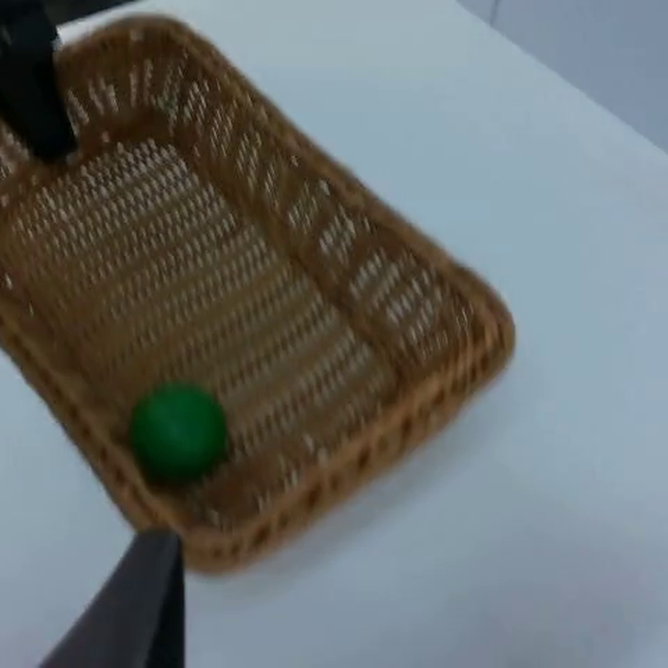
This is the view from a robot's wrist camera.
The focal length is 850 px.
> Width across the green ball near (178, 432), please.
Best guess: 5.4 centimetres.
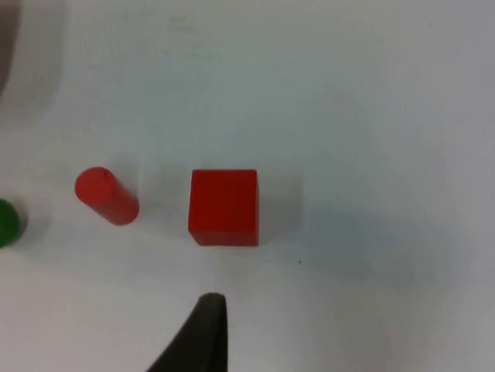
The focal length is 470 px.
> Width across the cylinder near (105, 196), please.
Best guess: 2.7 centimetres.
